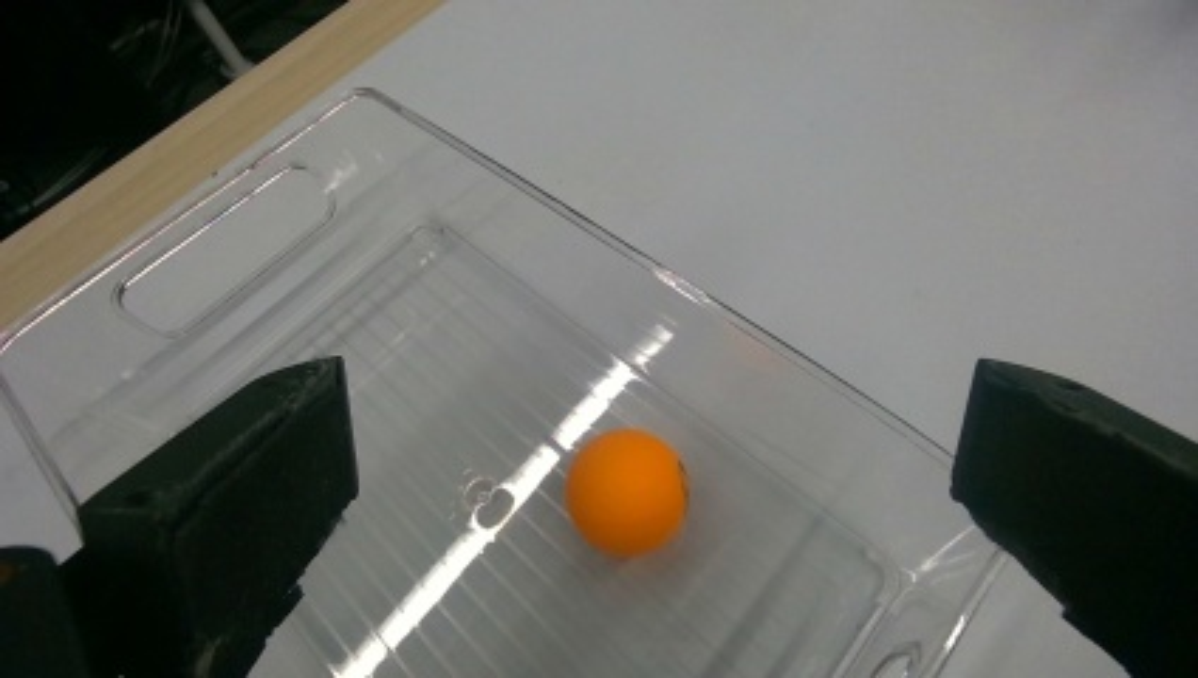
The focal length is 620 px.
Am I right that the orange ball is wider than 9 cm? No.
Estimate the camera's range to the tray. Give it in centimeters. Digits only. 30.0
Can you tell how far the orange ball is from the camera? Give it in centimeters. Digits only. 18.7
